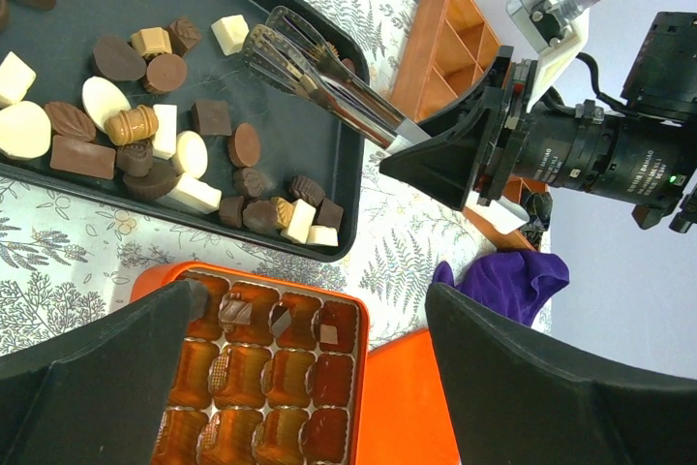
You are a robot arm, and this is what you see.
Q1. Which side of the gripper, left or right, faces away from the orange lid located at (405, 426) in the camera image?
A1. left

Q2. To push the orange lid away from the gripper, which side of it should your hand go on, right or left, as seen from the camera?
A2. left

